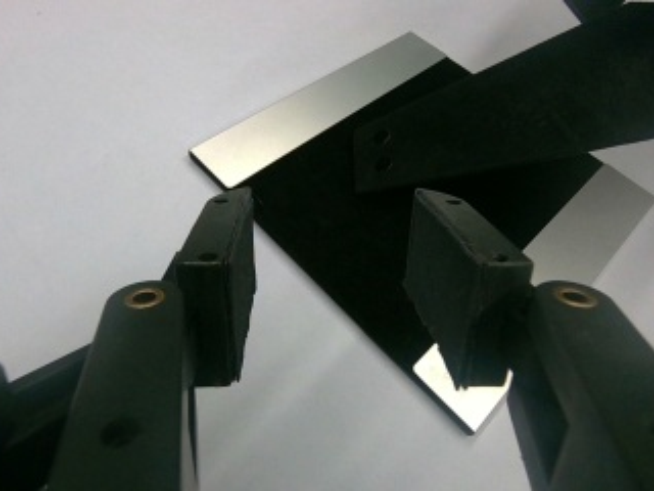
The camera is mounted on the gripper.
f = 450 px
<question>At what distance from the camera does the spot at (397, 381) appear? A rough figure will do.</question>
<answer>The spot at (397, 381) has a depth from the camera of 16 centimeters.</answer>
<question>What's the distance to the spot at (464, 322) from the camera position? A rough figure will do.</question>
<answer>The estimated depth of the spot at (464, 322) from the camera is 9 centimeters.</answer>
<question>Tell me if the spot at (569, 160) is beyond 60 centimeters from the camera. (Y/N)</question>
<answer>N.</answer>
<question>Please tell me the depth of the spot at (497, 48) as seen from the camera. A rough figure will do.</question>
<answer>The depth of the spot at (497, 48) is 29 centimeters.</answer>
<question>What depth would a depth sensor at the camera report for the spot at (289, 179)? A rough figure will do.</question>
<answer>The spot at (289, 179) lies at roughly 20 centimeters from the camera.</answer>
<question>Give me the depth of the spot at (332, 289). A rough figure will do.</question>
<answer>The spot at (332, 289) appears at a camera distance of 17 centimeters.</answer>
